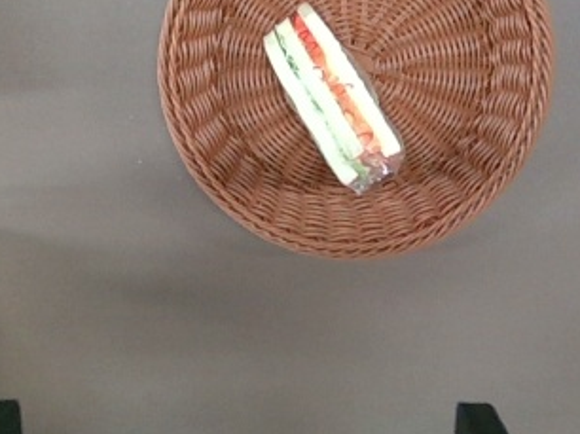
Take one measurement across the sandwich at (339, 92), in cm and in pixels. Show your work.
Physical size ≈ 5.0 cm
Edges: (300, 117), (362, 79)
Size in the image = √((362 - 300)² + (117 - 79)²) = 73 px
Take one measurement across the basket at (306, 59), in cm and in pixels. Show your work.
Physical size ≈ 28.8 cm
Edges: (160, 59), (550, 59)
Size in the image = 550 - 160 = 390 px
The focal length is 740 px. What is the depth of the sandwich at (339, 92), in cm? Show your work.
Distance = focal length × physical size / size in the image = 740 × 5.0 / 73 = 50.7 cm
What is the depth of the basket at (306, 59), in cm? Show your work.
Distance = focal length × physical size / size in the image = 740 × 28.8 / 390 = 54.6 cm
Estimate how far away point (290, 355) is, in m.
0.666
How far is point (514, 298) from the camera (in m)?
0.648
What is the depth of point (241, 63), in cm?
58.9
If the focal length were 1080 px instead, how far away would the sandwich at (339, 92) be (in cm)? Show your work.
Distance = focal length × physical size / size in the image = 1080 × 5.0 / 73 = 74.0 cm
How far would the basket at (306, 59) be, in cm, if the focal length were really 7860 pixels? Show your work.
Distance = focal length × physical size / size in the image = 7860 × 28.8 / 390 = 580.4 cm
